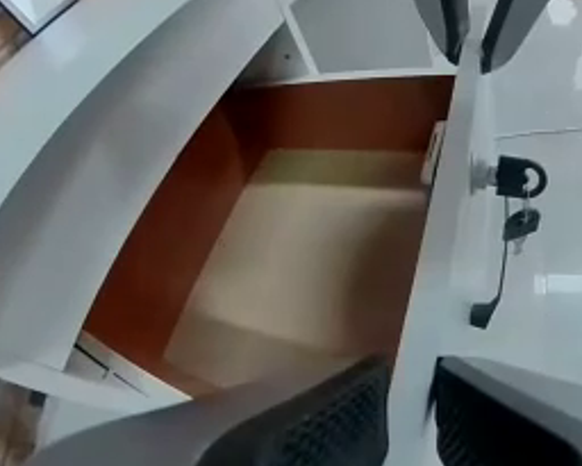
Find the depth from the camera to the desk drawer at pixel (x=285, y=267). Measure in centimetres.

About 30.9 centimetres.

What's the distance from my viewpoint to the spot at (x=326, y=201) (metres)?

Estimated at 0.330 metres.

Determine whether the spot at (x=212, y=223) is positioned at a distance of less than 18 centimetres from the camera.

No

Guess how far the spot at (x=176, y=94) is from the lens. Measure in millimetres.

Its depth is about 209 millimetres.

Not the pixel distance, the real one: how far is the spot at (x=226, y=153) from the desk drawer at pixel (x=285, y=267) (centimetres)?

About 16.1 centimetres.

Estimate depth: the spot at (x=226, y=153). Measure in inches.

Roughly 15.5 inches from the viewpoint.

